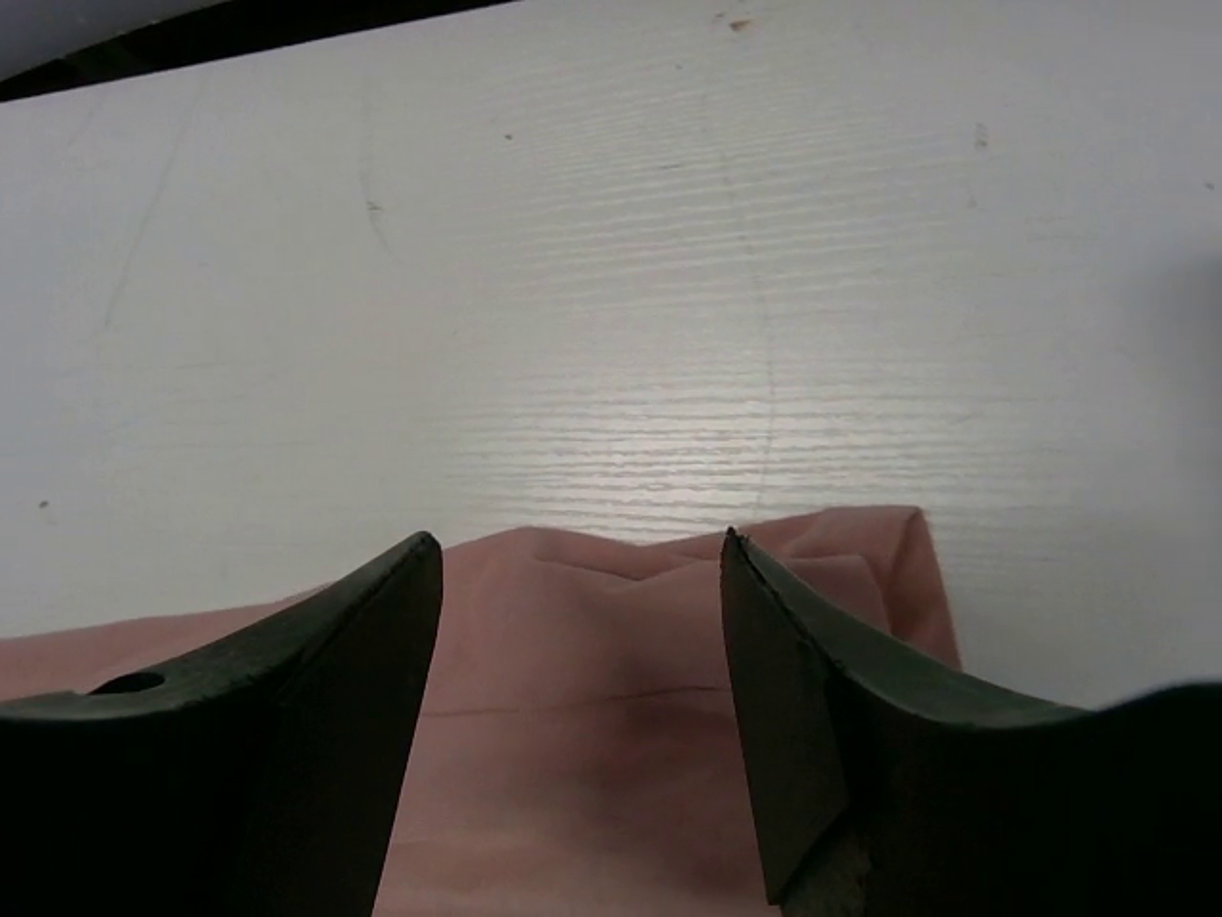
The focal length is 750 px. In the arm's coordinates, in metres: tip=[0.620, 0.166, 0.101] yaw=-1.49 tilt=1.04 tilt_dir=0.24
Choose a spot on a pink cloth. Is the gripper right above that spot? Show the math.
Pink cloth: at (575, 784)
Where the gripper would land: (654, 558)
Gap right in the image ≈ -0.021 m
Gap up in the image ≈ -0.062 m
Image right, in the arm's axes = (cos(yaw), sin(yaw)) = (cos(-1.49), sin(-1.49)) = (0.081, -0.997)
Image up, in the arm's axes = (-sin(yaw), cos(yaw)) = (0.997, 0.081)
Move = gap right × image right + gap up × image up = -0.021 × (0.081, -0.997) + (-0.062) × (0.997, 0.081) = (-0.064, 0.016) m
New position = tip + move = (0.620, 0.166) + (-0.064, 0.016) = (0.556, 0.182) m
Length of the move = √((-0.064)² + 0.016²) = 0.066 m
Lined up (within 0.02 m)? 0.066 ≥ 0.02, so no
